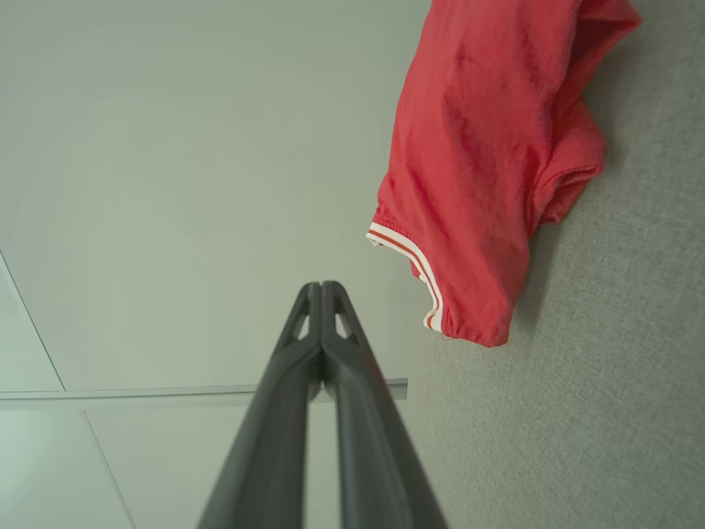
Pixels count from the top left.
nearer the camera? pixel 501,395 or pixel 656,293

Pixel 656,293.

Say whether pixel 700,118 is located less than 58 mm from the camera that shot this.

No.

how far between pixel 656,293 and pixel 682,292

About 8 mm.

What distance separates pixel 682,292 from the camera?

About 122 mm.

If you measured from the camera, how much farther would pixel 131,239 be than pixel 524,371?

About 279 mm.

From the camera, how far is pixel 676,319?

About 124 mm.

